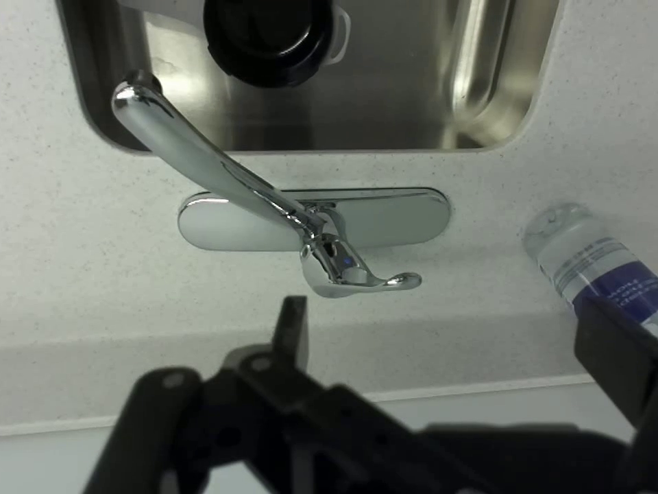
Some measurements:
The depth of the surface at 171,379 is 10.8 centimeters.
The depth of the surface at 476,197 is 49.3 centimeters.
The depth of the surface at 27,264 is 47.1 centimeters.
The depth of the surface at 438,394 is 58.4 centimeters.
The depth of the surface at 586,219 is 50.5 centimeters.
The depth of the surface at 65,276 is 48.3 centimeters.
